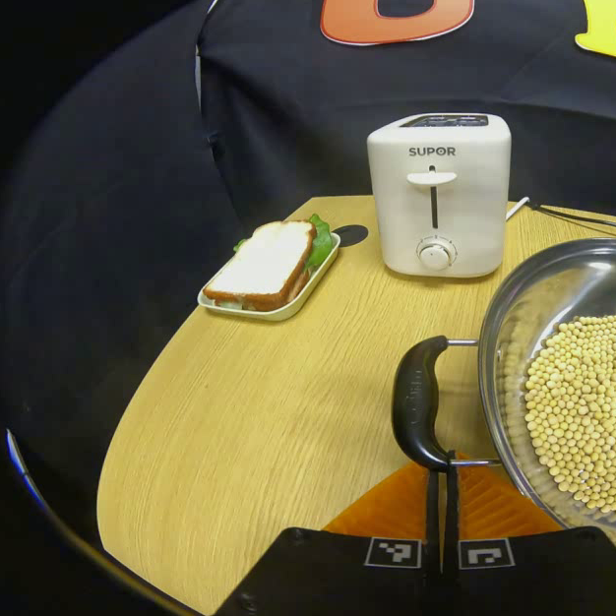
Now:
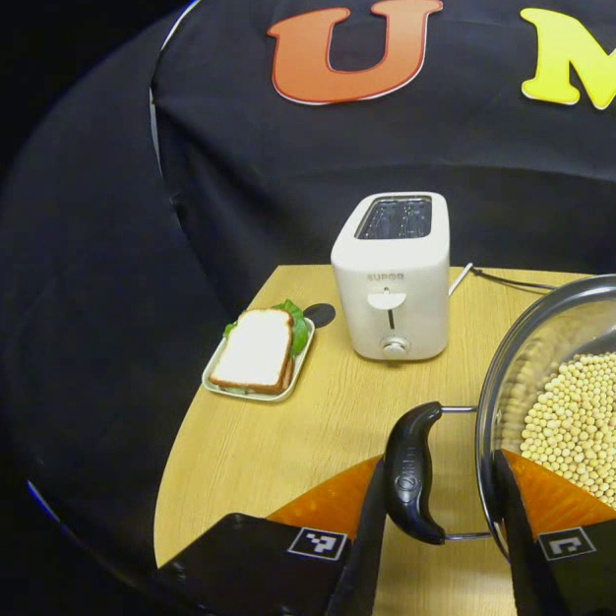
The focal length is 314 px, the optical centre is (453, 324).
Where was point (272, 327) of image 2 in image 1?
[290, 237]
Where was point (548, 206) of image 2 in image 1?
[607, 154]
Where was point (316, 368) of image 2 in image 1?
[334, 285]
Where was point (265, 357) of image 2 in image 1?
[276, 265]
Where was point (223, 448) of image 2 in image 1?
[210, 367]
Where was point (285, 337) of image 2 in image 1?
[303, 246]
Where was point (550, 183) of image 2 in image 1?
[609, 131]
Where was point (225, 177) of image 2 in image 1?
[267, 115]
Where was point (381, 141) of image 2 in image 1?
[431, 79]
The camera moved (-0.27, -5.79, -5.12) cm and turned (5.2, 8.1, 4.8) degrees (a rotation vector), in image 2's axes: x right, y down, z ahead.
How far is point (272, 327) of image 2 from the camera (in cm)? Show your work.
Match in image 1: (290, 237)
Lens distortion: too large to triangulate
Estimated depth ≈ 28.6 cm
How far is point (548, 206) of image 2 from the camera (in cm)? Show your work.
Match in image 1: (607, 154)
Lens distortion: too large to triangulate
Estimated depth ≈ 52.2 cm
